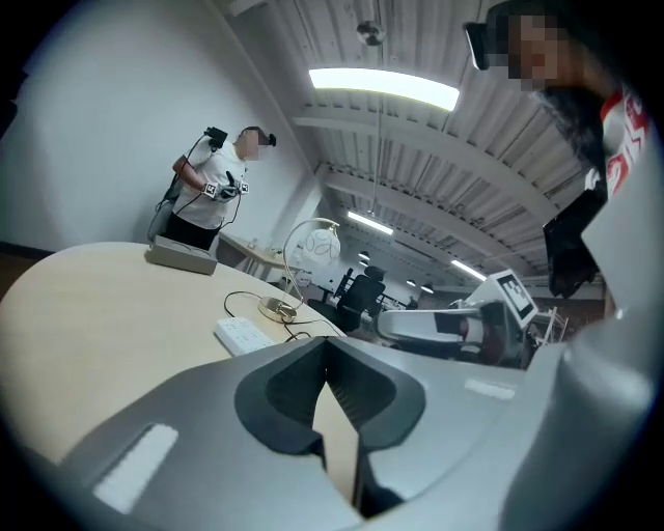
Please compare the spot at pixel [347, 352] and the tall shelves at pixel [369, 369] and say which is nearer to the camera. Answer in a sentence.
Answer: I don't see the tall shelves anywhere in the frame.
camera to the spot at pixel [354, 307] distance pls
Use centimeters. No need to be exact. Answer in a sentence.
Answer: I'd estimate 169 cm.
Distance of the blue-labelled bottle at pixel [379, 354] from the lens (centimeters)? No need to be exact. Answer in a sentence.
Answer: I'd need a view that shows the blue-labelled bottle, and this one doesn't.
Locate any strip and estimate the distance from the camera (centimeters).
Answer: [241, 335], 28 cm
